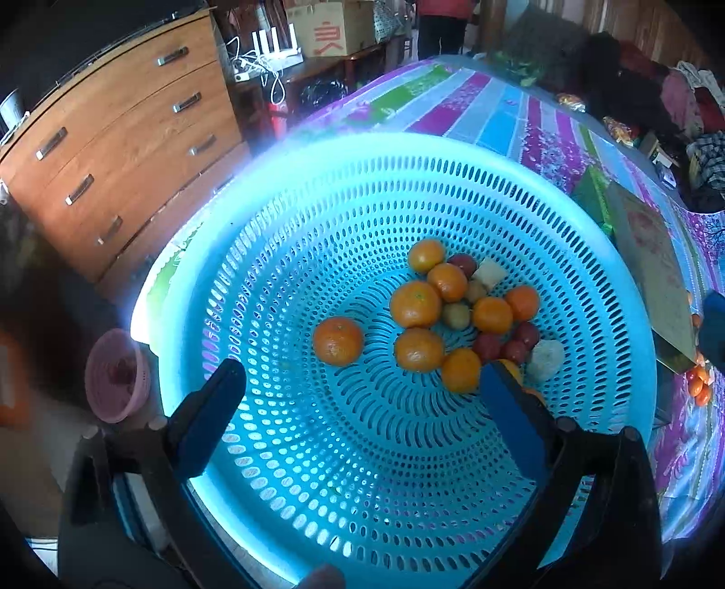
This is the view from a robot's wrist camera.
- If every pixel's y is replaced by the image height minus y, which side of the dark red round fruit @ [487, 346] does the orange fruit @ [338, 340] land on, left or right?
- left
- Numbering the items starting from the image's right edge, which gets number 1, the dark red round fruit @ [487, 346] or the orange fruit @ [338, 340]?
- the dark red round fruit
